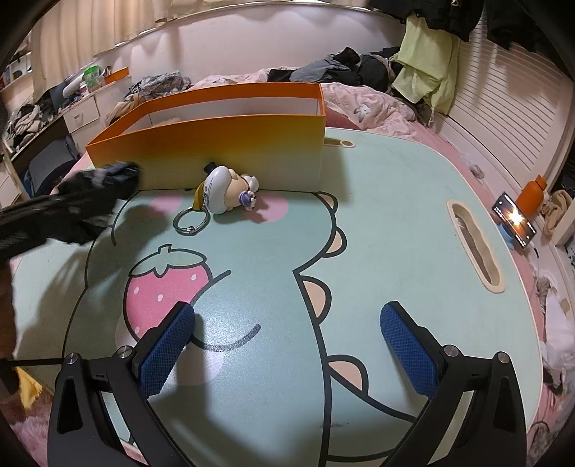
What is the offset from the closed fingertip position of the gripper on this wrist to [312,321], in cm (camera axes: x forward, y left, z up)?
(-1.9, -1.3, -0.6)

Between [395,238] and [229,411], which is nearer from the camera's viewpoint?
[229,411]

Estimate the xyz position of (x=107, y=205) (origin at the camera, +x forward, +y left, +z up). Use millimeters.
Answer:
(115, 123, 25)

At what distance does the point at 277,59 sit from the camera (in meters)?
0.993

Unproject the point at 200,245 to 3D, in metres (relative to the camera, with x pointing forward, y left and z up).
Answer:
(0.144, 0.058, -0.003)

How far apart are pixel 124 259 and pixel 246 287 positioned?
10.1cm

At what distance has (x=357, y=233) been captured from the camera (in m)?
0.149

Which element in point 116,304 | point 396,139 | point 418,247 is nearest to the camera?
point 116,304

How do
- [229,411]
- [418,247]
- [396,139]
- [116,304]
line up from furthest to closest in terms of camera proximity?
[396,139] > [418,247] > [116,304] > [229,411]

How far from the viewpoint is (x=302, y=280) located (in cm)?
12.7

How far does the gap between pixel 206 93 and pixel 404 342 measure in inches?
11.90

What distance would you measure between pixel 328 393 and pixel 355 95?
2.430 feet

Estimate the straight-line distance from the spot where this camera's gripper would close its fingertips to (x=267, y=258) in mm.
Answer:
30

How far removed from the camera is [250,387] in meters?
0.088

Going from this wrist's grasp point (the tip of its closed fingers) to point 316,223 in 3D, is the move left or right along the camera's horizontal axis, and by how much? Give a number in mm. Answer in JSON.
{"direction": "right", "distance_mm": 20}

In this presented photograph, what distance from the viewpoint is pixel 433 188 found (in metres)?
0.187

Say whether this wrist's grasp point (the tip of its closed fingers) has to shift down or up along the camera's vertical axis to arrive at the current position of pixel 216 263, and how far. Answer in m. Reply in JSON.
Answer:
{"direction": "up", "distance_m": 0.022}

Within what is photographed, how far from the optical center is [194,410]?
78 millimetres

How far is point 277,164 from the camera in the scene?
0.157 m

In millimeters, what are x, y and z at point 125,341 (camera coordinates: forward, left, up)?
(97, 96, -61)

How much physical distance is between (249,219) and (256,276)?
48 millimetres

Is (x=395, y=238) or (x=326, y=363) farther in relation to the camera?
(x=395, y=238)

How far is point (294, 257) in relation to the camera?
0.137 m

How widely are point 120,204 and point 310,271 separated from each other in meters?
0.197

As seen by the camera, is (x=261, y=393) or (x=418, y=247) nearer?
(x=261, y=393)

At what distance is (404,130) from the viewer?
534 mm

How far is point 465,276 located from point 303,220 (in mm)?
132
